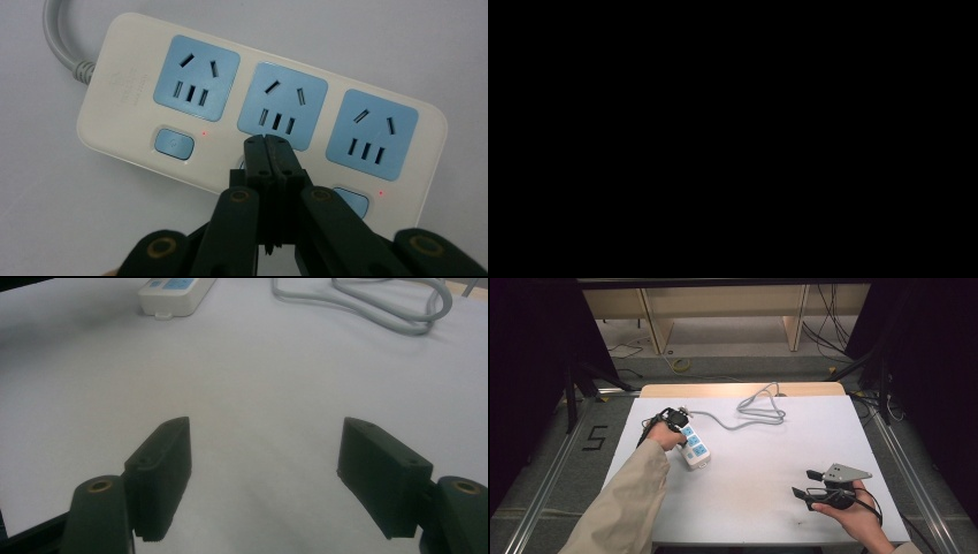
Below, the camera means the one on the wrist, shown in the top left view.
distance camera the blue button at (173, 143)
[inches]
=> around 4.6 in
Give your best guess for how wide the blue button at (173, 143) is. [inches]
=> around 0.4 in
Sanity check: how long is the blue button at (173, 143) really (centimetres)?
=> around 1.9 cm
